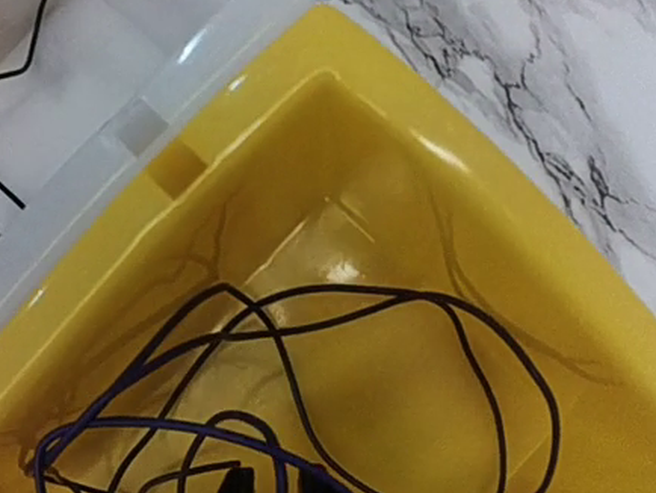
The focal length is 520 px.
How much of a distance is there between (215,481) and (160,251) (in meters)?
0.092

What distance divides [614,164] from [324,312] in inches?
4.20

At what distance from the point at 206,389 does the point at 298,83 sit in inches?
3.85

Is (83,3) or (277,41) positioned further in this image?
(83,3)

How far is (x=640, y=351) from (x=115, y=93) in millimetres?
157

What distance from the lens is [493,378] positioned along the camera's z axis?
0.458ft

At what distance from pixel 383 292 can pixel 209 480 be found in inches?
2.88

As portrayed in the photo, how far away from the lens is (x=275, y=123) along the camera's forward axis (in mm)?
73

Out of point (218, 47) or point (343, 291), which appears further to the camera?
point (343, 291)

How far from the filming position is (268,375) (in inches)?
5.57

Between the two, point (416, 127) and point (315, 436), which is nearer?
point (416, 127)

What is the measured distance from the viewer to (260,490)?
137mm

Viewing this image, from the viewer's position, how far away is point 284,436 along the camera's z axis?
0.458 ft

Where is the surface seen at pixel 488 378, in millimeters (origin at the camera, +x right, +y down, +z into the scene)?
(46, 37, 140)

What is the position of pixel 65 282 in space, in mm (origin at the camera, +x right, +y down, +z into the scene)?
(-38, 5, 69)

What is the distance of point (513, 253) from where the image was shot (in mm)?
75

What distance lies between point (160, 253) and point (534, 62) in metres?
0.140

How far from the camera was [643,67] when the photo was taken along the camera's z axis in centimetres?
15.9

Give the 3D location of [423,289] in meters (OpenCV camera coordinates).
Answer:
(0.026, 0.012, 0.139)

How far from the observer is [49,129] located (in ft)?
0.497

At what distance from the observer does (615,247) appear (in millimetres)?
151
